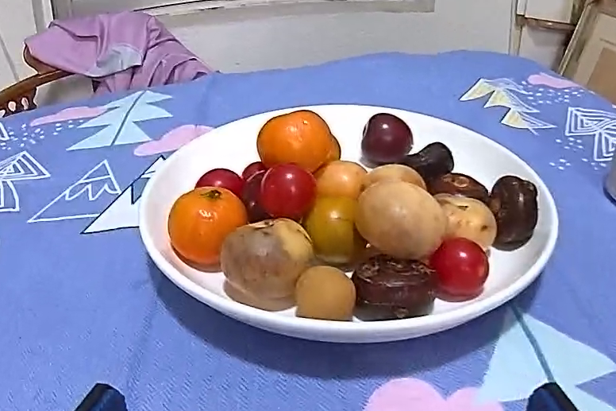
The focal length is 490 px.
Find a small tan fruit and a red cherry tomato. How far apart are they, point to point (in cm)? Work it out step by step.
Small tan fruit: at (325, 293), depth ≈ 22.1 cm
Red cherry tomato: at (459, 266), depth ≈ 23.9 cm
Difference across the image ≈ 6.8 cm
Depth difference = 23.9 - 22.1 = 1.8 cm
Straight-line distance = √(difference across the image² + depth difference²) = √(6.8² + 1.8²) = 7.0 cm
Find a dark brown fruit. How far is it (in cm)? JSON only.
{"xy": [396, 282], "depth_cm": 22.8}
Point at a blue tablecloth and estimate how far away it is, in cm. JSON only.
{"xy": [190, 381], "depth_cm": 22.0}
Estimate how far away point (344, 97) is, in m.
0.505
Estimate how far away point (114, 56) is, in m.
0.956
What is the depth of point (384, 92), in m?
0.519
